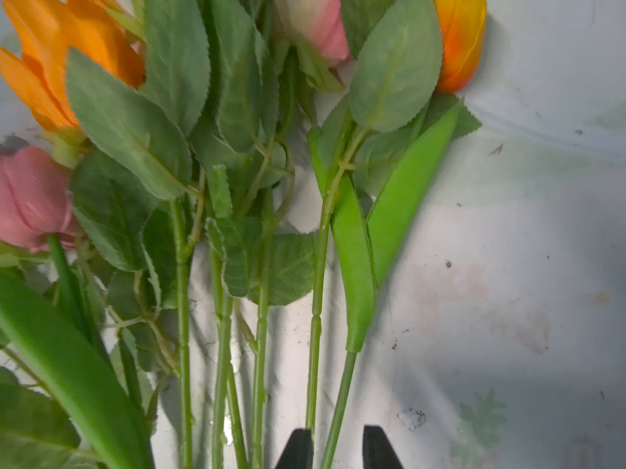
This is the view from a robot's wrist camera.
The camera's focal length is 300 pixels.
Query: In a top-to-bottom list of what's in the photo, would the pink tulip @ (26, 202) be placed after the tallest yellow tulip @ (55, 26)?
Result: yes
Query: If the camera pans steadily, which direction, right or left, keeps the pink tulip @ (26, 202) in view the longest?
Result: left
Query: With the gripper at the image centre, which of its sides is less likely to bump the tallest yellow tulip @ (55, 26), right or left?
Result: right
